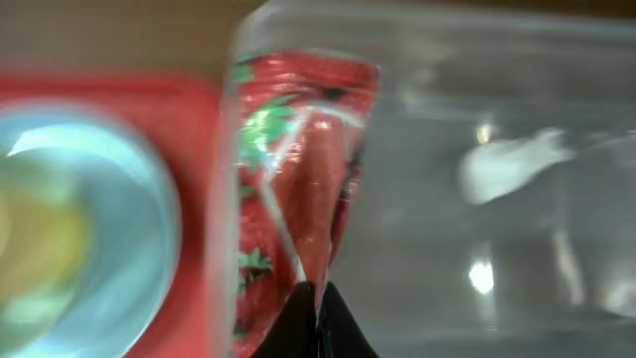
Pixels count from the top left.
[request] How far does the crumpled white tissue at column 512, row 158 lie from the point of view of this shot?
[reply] approx. 217 mm
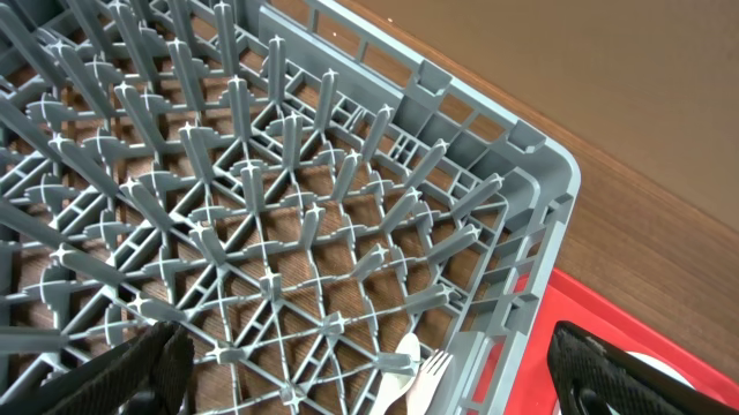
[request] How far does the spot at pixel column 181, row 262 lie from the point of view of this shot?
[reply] approx. 293 mm
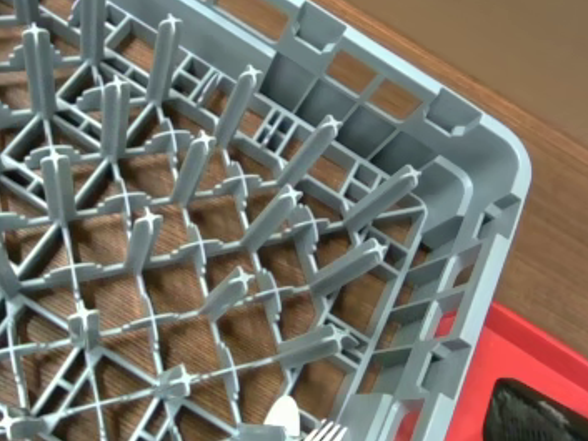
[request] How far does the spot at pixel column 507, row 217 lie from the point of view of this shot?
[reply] approx. 305 mm
